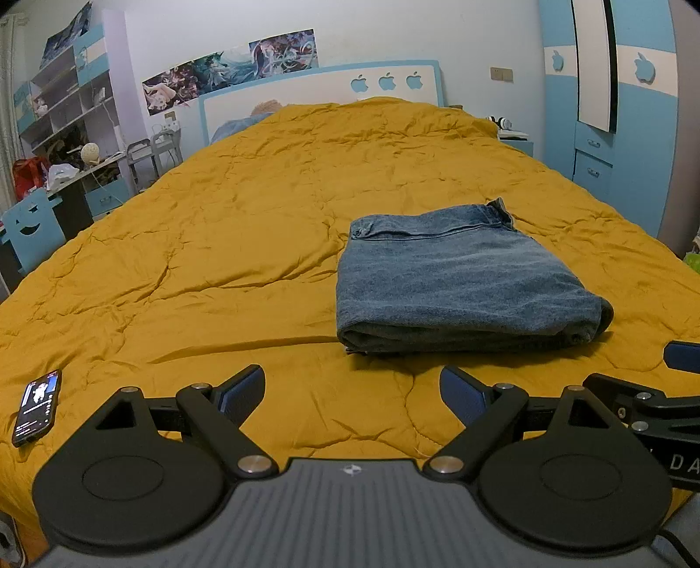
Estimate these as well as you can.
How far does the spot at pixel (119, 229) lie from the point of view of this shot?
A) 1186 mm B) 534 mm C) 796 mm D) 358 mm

C)

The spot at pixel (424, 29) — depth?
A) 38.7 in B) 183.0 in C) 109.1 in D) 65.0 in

D)

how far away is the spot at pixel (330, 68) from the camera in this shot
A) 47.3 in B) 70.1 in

B)

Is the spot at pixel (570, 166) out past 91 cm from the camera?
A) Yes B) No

A)

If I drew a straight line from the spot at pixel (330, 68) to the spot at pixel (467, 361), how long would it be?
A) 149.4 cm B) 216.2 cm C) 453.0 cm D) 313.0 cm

B)

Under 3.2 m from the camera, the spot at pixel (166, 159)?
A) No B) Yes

B)

